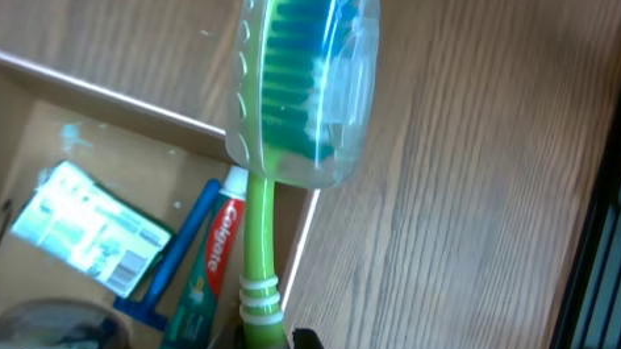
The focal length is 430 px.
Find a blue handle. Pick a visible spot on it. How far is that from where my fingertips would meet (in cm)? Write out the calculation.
Where the fingertips would meet: at (257, 346), depth: about 9.5 cm
Blue handle: at (191, 225), depth: about 30.2 cm
Ahead = object depth - fingertip depth = 30.2 - 9.5 = 20.7 cm
Right of the fingertips: about -4.9 cm
Down from the fingertips: about -1.2 cm
Distance = sqrt(ahead^2 + right^2 + down^2) = sqrt(20.7^2 + (-4.9)^2 + (-1.2)^2) = 21.3 cm
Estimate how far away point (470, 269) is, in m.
0.369
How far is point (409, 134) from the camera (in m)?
0.357
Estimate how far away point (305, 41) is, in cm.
7.0
